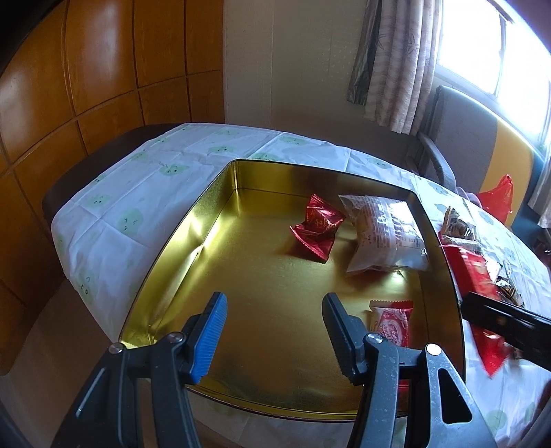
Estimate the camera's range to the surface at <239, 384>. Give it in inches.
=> 5.7
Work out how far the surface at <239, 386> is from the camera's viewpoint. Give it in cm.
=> 14.4
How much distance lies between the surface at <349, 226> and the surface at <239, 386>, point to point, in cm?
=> 23.0
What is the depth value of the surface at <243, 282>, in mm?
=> 213
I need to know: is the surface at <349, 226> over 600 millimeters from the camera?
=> no
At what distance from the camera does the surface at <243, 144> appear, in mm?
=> 445
